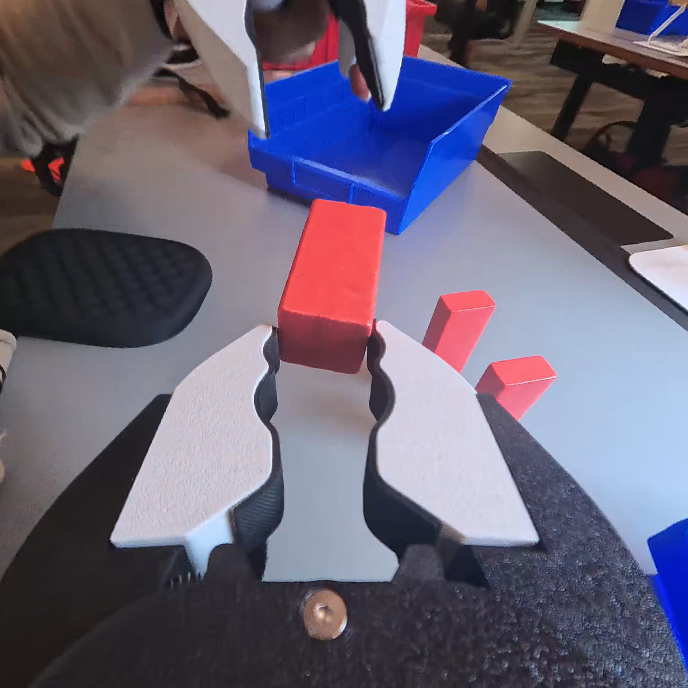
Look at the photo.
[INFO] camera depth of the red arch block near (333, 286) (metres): 0.123
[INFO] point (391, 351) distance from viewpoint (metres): 0.111
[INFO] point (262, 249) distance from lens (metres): 0.384
